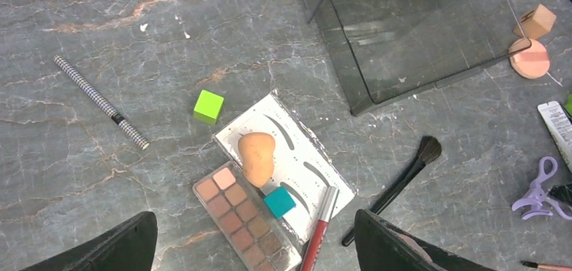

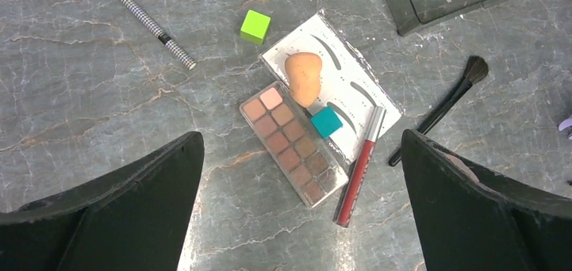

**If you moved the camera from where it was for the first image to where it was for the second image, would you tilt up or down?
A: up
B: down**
B

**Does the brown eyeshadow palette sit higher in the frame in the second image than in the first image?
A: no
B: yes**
B

